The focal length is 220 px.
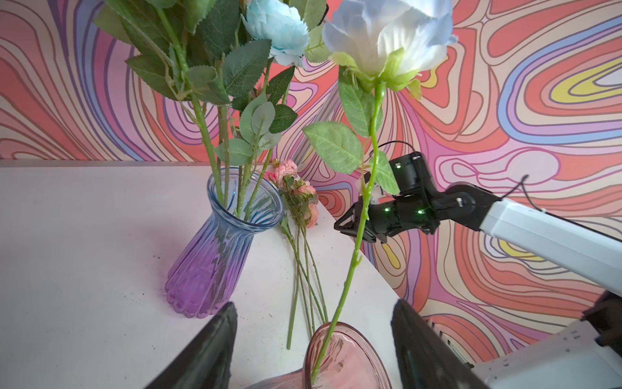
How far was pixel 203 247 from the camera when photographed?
11.71 inches

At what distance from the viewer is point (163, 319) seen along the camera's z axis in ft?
1.062

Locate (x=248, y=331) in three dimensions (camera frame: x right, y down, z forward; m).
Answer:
(-0.112, 0.228, 0.376)

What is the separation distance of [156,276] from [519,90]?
34.48 inches

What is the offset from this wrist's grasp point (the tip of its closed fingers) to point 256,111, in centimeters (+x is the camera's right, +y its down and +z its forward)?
(-5.6, -12.6, 12.4)

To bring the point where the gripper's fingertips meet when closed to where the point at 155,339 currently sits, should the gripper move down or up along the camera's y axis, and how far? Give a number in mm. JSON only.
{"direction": "down", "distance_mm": 143}

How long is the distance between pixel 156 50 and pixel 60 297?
334mm

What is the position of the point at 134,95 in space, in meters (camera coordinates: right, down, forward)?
(-0.359, -0.179, 0.436)

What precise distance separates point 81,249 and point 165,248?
4.20 inches

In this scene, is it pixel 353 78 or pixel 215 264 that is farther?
pixel 215 264

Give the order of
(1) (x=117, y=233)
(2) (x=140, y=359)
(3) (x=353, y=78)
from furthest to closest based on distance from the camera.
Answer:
(1) (x=117, y=233) → (2) (x=140, y=359) → (3) (x=353, y=78)

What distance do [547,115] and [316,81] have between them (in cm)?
62.1

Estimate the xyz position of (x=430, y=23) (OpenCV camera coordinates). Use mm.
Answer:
(73, -97, 135)

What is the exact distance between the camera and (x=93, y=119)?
416 millimetres

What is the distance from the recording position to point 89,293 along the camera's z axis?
299 mm

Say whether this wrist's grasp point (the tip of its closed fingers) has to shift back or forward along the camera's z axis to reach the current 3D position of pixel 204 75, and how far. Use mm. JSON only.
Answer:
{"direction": "forward", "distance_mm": 67}

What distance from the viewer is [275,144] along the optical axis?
0.843 feet

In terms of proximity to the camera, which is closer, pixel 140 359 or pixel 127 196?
pixel 140 359

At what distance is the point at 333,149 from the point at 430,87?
0.641 metres

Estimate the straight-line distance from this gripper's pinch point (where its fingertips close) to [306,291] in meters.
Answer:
0.445

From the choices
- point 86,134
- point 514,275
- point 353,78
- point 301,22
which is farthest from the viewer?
point 514,275

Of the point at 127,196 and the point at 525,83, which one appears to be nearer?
the point at 127,196

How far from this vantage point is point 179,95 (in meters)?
0.180

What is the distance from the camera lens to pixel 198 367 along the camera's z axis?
0.209 ft

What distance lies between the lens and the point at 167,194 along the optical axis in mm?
480

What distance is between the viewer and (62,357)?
25.0cm

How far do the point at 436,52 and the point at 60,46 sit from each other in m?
0.522
